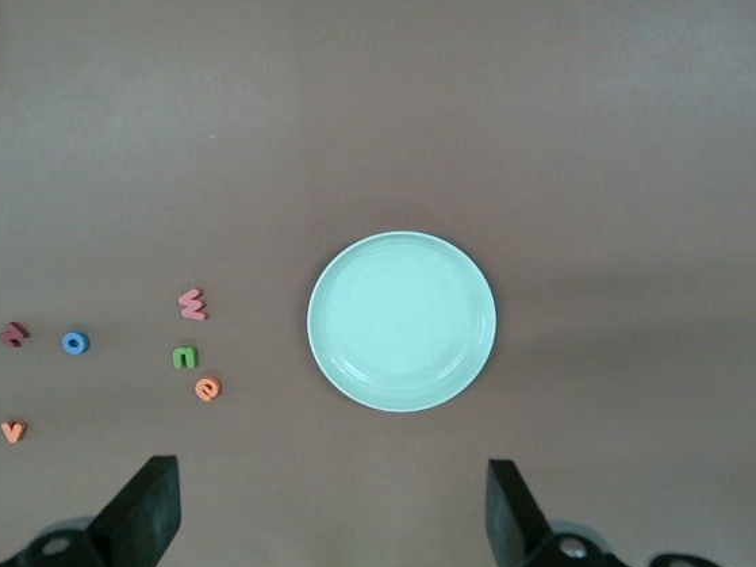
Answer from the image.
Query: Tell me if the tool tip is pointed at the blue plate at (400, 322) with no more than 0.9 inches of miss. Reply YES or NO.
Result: NO
